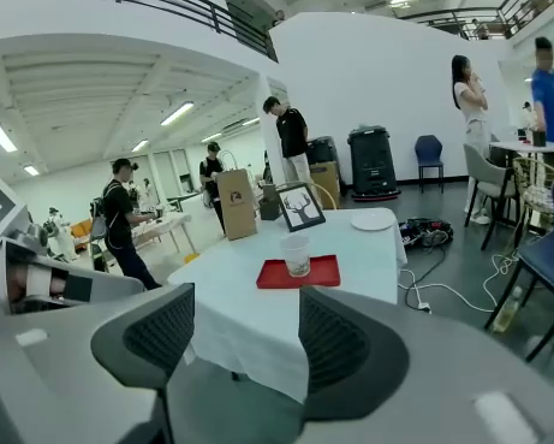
**Quick sanity check: the point at 246,86 more than 2 meters out from the camera?**
Yep

**Point to the cup.**
297,255

